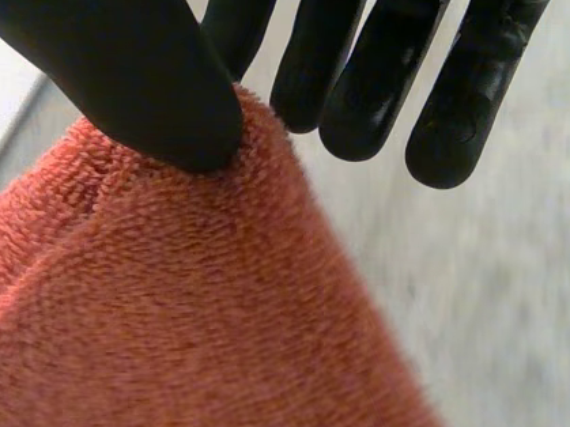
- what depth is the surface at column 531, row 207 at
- Around 525 millimeters.
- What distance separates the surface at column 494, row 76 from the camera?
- Around 115 millimeters.
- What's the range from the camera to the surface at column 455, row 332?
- Around 520 millimeters.
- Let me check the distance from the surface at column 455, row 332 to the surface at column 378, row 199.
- Around 155 millimeters.
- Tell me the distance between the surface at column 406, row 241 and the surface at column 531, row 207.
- Around 125 millimeters.
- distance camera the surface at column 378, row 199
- Around 584 millimeters.
